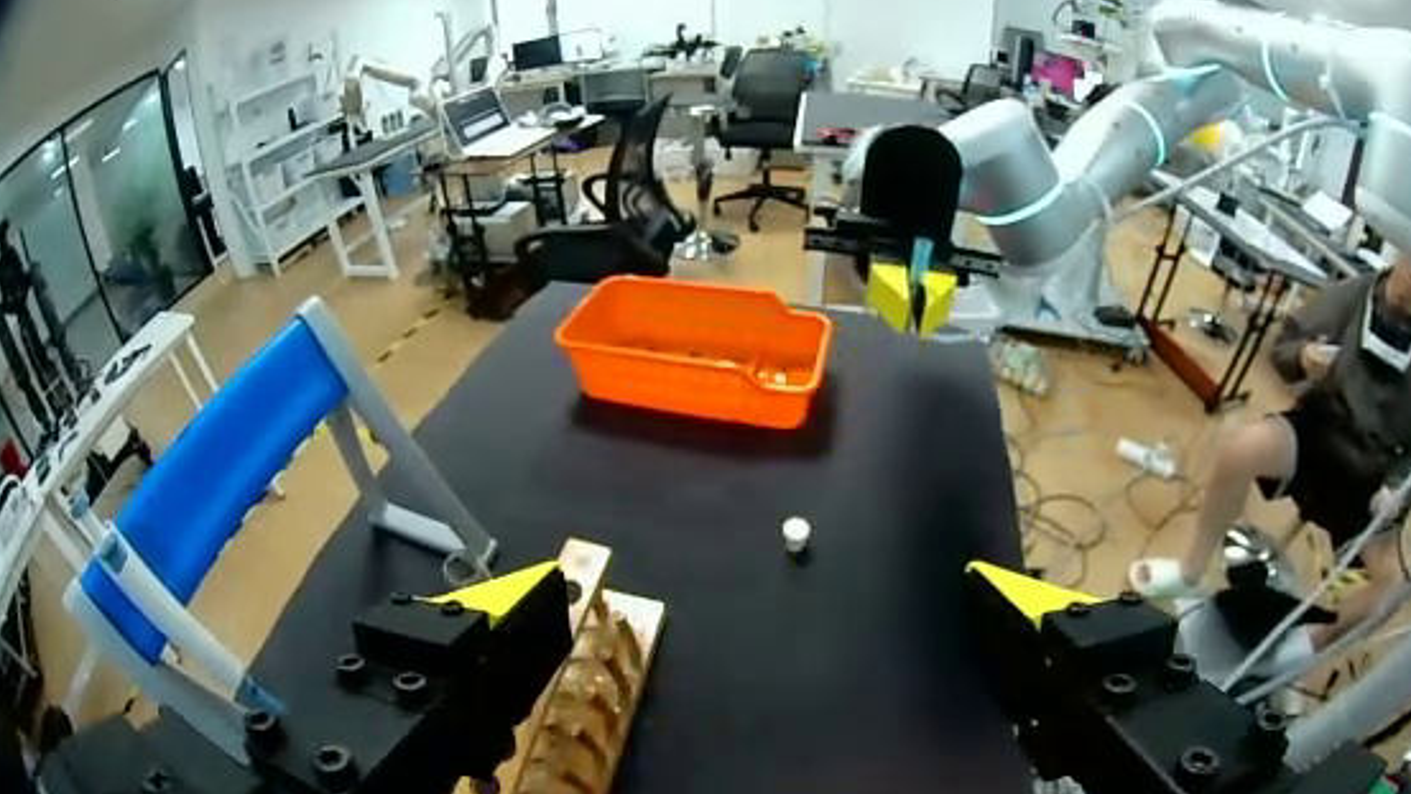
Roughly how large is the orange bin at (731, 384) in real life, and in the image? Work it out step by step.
Real span ≈ 32.3 cm
Edges: (557, 329), (825, 366)
Apparent span = √((825 − 557)² + (366 − 329)²) = 271 px
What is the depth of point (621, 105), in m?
4.67
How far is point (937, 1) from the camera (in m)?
3.91
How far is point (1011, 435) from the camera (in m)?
1.67
